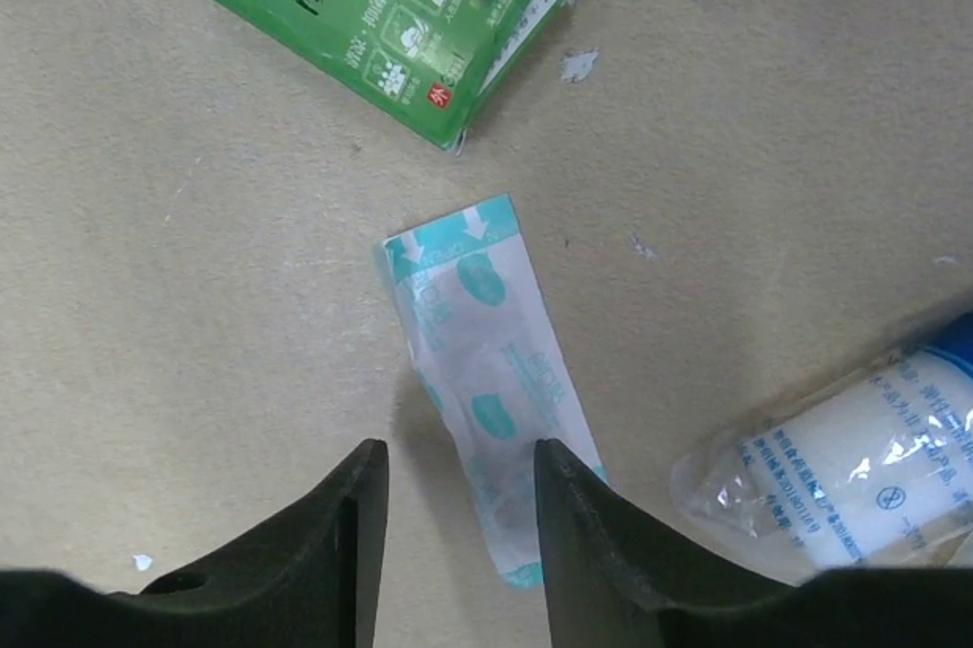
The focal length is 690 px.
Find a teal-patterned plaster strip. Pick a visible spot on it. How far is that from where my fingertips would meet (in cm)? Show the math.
Where the fingertips would meet: at (460, 450), depth ~ 15.0 cm
Teal-patterned plaster strip: at (480, 353), depth ~ 15.1 cm
Ahead = object depth - fingertip depth = 15.1 - 15.0 = 0.1 cm
Right of the fingertips ~ 0.5 cm
Down from the fingertips ~ -2.1 cm
Total distance = sqrt(ahead**2 + right**2 + down**2) = sqrt(0.1**2 + 0.5**2 + (-2.1)**2) = 2.2 cm
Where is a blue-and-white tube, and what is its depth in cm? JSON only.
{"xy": [921, 449], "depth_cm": 11.9}
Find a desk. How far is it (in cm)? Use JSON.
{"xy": [71, 307], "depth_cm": 15.9}
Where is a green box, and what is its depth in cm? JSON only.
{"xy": [416, 40], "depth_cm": 11.1}
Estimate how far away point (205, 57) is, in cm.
13.5
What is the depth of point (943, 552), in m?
0.154
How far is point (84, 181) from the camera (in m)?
0.147
